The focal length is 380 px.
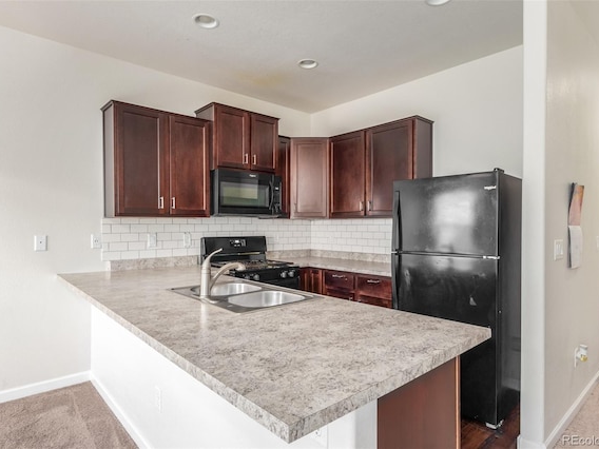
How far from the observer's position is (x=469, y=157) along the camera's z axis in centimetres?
335

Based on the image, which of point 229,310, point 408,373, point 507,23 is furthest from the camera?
point 507,23

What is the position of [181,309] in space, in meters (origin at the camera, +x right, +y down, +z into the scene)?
(-0.53, 0.38, 1.68)

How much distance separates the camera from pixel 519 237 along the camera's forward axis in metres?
2.35

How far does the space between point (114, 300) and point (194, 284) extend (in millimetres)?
578

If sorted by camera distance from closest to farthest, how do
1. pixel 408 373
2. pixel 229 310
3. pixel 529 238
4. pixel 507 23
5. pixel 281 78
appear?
pixel 408 373 < pixel 229 310 < pixel 529 238 < pixel 507 23 < pixel 281 78

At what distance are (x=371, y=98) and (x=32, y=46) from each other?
3.11 meters

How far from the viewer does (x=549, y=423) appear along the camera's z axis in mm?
2201

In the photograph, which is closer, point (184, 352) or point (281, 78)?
point (184, 352)

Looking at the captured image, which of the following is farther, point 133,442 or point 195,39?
point 195,39

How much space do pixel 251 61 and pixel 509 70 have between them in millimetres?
2144

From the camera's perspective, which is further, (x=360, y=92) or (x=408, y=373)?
(x=360, y=92)

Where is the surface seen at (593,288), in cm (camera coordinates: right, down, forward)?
(226, 49, 295)

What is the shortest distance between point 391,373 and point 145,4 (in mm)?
2619

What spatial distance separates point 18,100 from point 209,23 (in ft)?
5.07

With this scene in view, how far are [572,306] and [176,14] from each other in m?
3.27

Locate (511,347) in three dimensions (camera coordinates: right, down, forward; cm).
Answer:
(129, 75, 232)

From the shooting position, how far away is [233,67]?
3.42 metres

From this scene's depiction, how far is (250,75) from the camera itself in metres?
3.59

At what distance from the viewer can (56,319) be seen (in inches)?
117

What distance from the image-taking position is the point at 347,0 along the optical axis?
2422mm

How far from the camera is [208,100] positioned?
384cm

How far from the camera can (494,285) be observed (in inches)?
85.5
